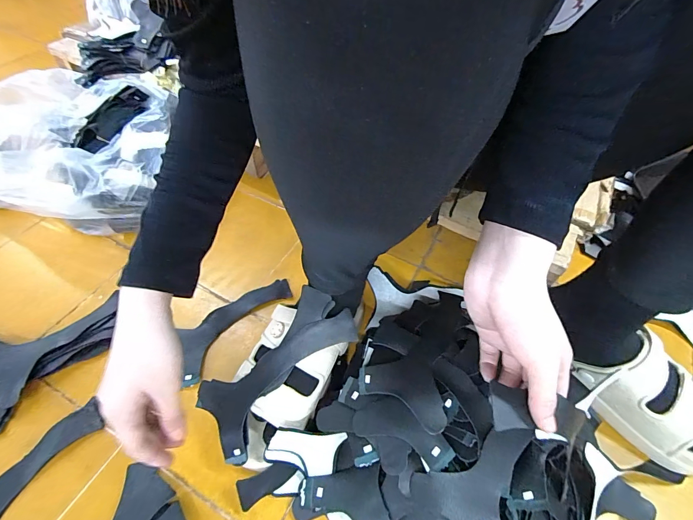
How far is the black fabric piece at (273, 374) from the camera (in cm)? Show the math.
Edges: (355, 310), (221, 446)
Real size: about 20.3 cm
Size in the image = sqrt((355 - 221)^2 + (446 - 310)^2) = 191 px
Focal length: about 350 px
Distance = focal length * real size / size in the image = 350 * 20.3 / 191 = 37.2 cm
